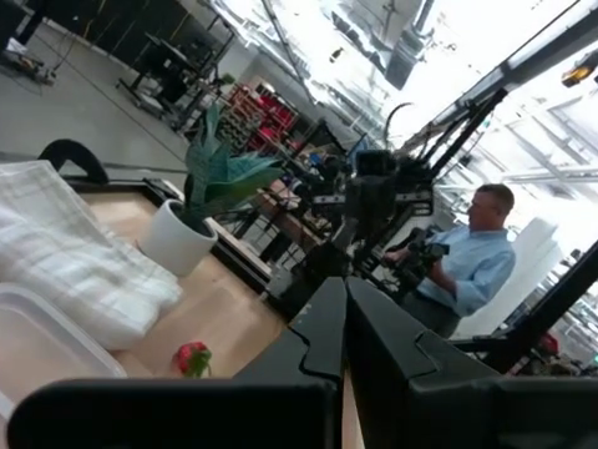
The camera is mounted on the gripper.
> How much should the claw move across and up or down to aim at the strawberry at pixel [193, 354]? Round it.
14 cm left and 22 cm down
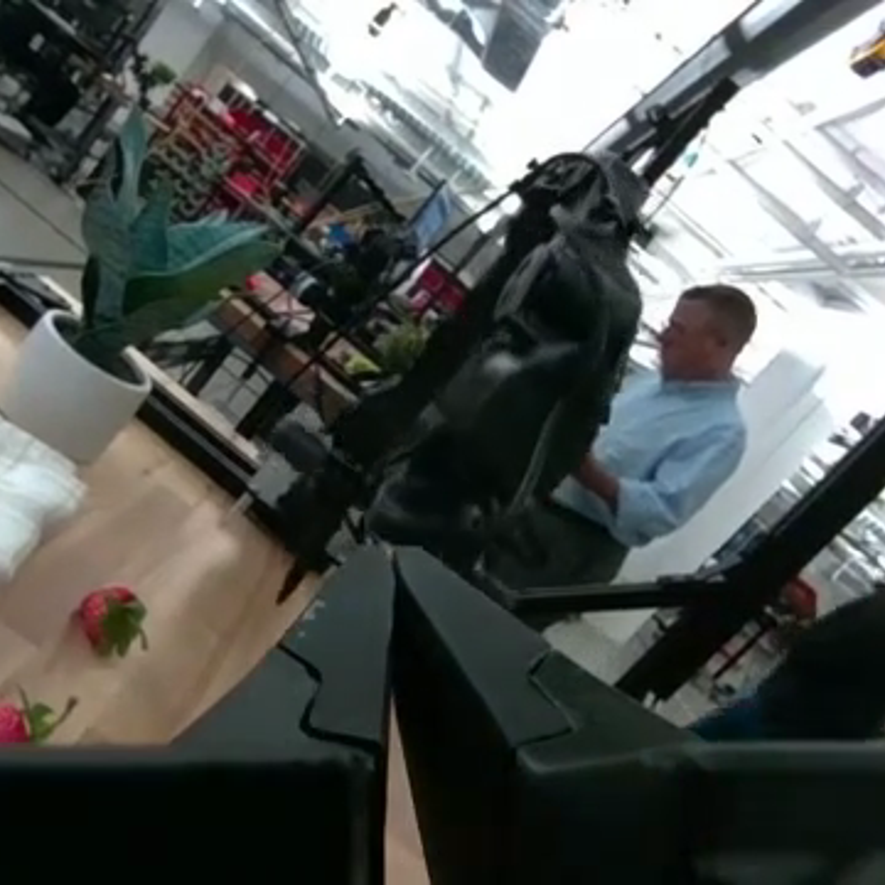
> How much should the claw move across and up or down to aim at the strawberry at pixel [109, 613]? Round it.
13 cm left and 18 cm down
